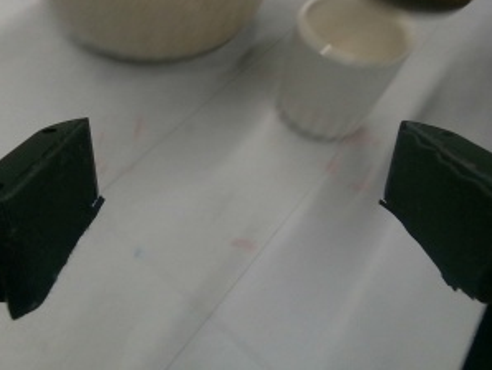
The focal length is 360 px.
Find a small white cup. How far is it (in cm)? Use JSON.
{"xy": [352, 37], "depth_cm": 22.4}
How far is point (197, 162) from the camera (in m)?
0.223
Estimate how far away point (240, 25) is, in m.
0.265
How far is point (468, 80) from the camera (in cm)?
27.3
